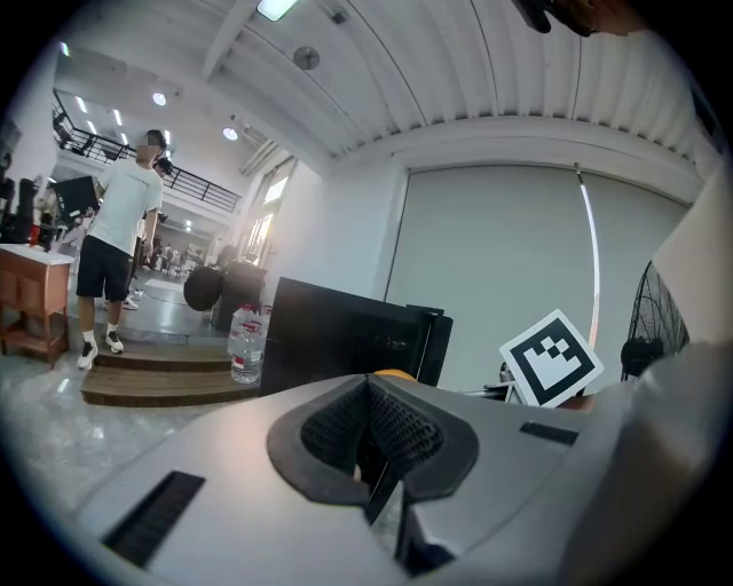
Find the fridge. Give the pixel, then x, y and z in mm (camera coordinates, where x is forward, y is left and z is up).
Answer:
[344, 338], at (357, 45, -101)

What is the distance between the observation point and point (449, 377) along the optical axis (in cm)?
129.6

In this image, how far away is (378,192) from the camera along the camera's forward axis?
174.9cm

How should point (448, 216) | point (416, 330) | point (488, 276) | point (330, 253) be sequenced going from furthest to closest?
1. point (330, 253)
2. point (448, 216)
3. point (488, 276)
4. point (416, 330)

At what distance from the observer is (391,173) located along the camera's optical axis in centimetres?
171.5

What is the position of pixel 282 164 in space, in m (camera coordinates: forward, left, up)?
(4.811, 2.836, 4.317)

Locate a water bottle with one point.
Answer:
(244, 342)

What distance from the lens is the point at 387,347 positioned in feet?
1.433

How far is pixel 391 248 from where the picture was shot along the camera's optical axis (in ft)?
5.690

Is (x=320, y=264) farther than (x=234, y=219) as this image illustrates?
No

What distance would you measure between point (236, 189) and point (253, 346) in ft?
22.714

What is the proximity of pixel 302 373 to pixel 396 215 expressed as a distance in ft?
5.854

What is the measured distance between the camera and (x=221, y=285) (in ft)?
5.770

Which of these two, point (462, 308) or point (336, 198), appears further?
point (336, 198)

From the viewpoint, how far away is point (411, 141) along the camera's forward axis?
1.534m

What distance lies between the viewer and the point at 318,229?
219.3cm

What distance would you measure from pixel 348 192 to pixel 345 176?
14.17 inches

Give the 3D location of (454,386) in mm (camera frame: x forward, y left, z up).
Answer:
(1261, -747, -812)

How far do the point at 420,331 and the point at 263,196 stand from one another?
21.771 ft
